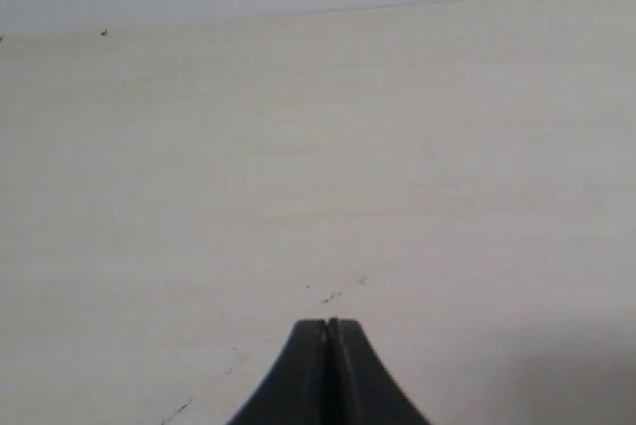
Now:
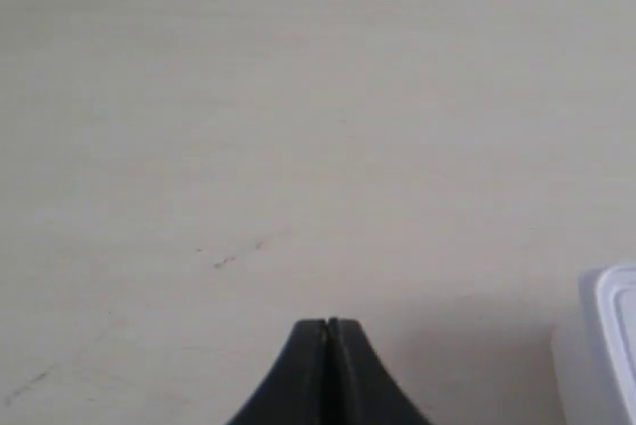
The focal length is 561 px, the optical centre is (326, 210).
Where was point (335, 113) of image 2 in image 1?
[424, 151]
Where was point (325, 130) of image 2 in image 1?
[416, 167]
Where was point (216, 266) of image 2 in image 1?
[326, 302]
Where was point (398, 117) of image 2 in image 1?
[487, 148]
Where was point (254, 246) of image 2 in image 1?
[359, 282]
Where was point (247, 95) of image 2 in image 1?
[340, 142]
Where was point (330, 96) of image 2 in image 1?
[417, 135]
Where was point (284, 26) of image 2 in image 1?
[368, 76]
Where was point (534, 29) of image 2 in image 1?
[619, 48]
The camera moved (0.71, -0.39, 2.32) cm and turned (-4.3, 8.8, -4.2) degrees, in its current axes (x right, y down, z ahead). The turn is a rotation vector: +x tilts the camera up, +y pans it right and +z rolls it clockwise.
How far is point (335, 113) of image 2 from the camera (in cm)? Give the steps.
In image 1: (424, 151)
Lens distortion: small
Corrected for the turn = (424, 151) rotated by (4.3, -8.8, 4.2) degrees = (343, 113)
Disparity in x = 343 - 335 = 8 px, too small to triangulate
Estimated depth: about 43.8 cm
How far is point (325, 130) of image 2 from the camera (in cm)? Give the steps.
In image 1: (416, 167)
Lens distortion: small
Corrected for the turn = (416, 167) rotated by (4.3, -8.8, 4.2) degrees = (334, 129)
Disparity in x = 334 - 325 = 9 px, too small to triangulate
Estimated depth: about 42.7 cm
